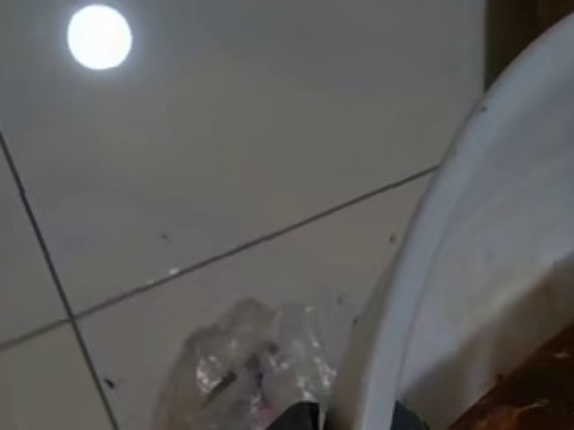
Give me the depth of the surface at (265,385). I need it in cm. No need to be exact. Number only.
68
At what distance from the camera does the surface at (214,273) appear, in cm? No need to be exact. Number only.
69
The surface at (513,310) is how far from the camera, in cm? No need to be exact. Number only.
14
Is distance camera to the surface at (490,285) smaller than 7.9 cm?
no
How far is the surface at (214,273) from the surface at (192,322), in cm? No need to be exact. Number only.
5
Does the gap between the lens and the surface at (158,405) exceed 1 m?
no
